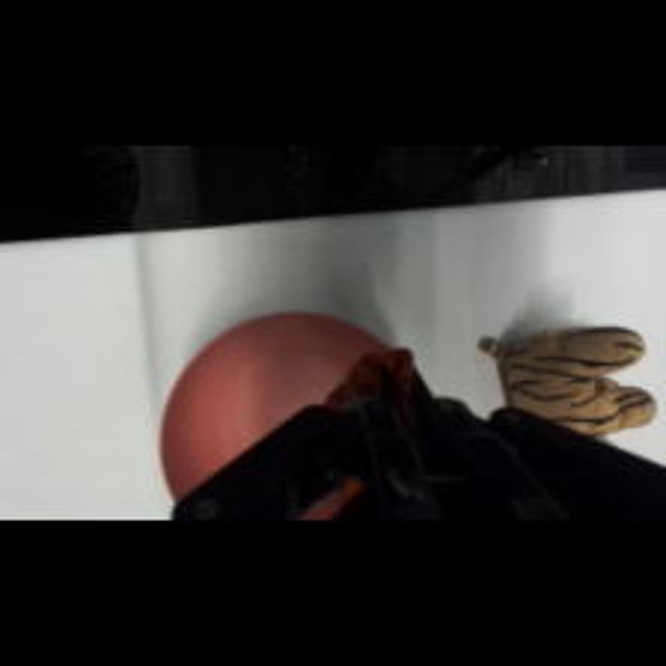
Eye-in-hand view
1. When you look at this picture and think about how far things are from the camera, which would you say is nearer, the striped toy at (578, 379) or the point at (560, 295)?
The striped toy at (578, 379).
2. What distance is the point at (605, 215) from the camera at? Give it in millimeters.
287 mm.
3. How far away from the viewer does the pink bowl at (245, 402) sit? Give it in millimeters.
279 mm.
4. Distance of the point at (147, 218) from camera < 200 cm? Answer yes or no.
Yes.
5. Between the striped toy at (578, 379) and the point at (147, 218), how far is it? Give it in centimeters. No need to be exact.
106 cm.
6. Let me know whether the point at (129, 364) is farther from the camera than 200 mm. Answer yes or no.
Yes.
